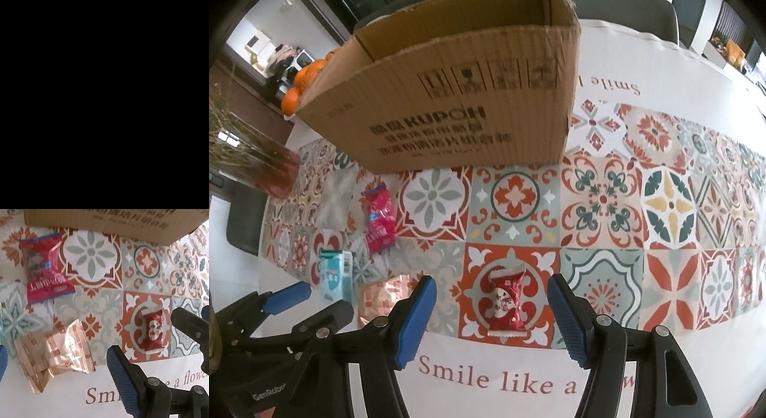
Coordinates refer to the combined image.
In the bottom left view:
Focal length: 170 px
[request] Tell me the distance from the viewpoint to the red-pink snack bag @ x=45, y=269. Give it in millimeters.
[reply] 173
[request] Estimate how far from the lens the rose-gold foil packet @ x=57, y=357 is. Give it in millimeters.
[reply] 166
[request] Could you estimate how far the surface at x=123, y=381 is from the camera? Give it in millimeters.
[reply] 93
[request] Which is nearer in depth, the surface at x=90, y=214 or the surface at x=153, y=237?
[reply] surface at x=90, y=214
